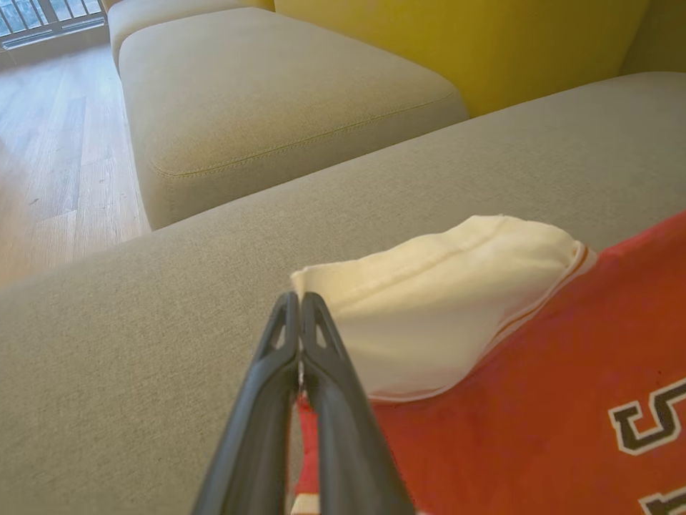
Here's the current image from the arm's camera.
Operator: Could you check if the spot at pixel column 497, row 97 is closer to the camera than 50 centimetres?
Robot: No.
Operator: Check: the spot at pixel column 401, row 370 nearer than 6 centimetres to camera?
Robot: No.
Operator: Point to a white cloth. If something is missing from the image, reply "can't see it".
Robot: column 434, row 285
